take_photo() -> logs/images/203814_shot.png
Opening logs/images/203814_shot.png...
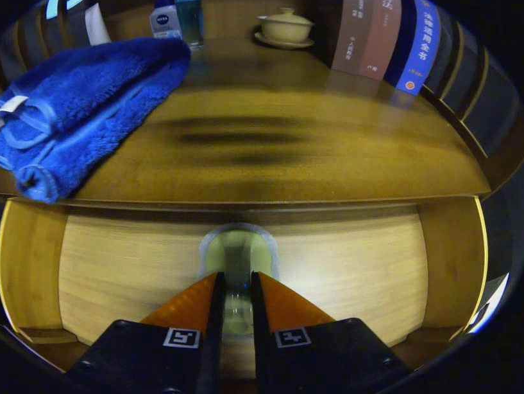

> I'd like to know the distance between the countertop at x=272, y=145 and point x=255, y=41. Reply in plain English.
It's about 25.4 centimeters.
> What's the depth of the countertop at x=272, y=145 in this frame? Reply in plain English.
Close to 11.6 centimeters.
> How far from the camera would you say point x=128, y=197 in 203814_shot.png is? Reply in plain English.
About 9.3 centimeters.
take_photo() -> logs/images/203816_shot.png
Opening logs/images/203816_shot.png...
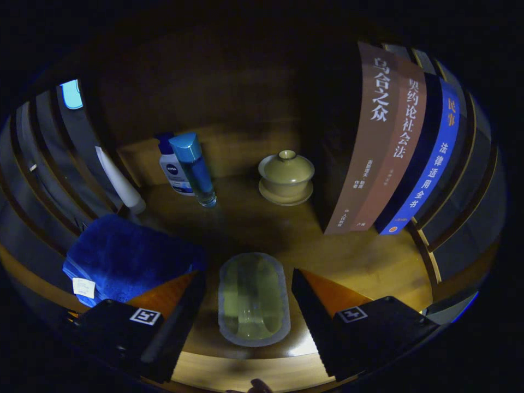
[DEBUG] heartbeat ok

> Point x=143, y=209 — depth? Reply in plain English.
29.1 centimeters from the camera.
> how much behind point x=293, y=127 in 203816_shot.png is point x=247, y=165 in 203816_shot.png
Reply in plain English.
5.8 centimeters farther.
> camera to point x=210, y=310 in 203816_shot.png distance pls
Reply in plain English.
It's 15.7 centimeters away.
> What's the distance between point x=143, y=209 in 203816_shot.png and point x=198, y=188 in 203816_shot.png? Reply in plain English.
Close to 14.2 centimeters.
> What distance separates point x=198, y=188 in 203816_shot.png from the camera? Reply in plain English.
Around 25.8 centimeters.
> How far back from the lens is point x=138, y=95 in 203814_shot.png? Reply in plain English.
11.4 centimeters, roughly.
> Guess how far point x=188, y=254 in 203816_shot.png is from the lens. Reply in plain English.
Looks like 16.8 centimeters.
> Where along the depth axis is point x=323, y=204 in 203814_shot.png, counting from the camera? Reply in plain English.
The camera is 10.1 centimeters from point x=323, y=204 in 203814_shot.png.
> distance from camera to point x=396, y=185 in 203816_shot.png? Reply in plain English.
It's about 15.4 centimeters away.
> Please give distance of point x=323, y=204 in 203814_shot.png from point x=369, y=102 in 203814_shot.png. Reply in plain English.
I get 13.2 centimeters.
